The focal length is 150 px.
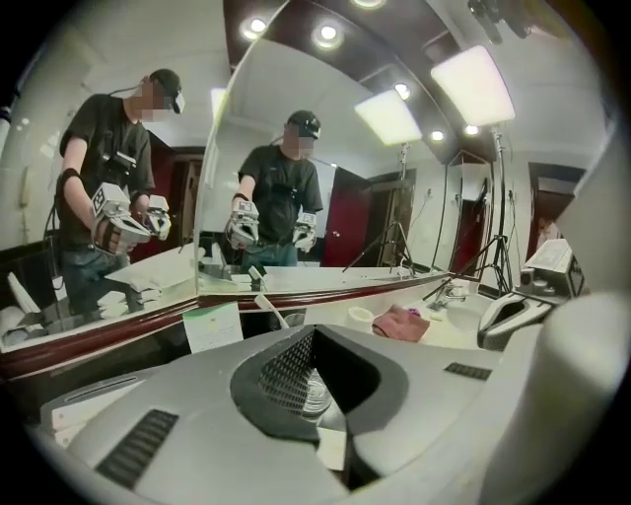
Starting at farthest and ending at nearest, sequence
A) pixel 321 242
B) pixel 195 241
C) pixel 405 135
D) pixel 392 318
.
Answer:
pixel 321 242 > pixel 405 135 > pixel 392 318 > pixel 195 241

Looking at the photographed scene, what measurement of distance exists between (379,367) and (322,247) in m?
1.877

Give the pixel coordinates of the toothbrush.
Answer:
(269, 308)

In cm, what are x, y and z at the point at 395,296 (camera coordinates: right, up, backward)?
(34.2, -18.9, -53.9)

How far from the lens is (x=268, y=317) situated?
307mm

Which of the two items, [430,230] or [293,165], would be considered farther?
[430,230]

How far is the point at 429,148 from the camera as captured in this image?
0.982 m

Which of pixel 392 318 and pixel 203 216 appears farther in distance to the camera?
pixel 203 216

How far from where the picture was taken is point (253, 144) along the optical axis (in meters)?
1.396

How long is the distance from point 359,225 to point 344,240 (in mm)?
337

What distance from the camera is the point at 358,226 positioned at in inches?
82.19

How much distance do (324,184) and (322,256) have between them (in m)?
0.959

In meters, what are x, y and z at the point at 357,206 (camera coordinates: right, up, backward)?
(0.657, 0.615, -2.016)

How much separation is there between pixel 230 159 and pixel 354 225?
1752 millimetres

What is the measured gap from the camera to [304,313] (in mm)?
348

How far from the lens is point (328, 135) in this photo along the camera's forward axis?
153.1 centimetres

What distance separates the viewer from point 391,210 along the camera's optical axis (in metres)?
1.821

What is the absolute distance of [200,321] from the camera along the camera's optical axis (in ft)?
0.613
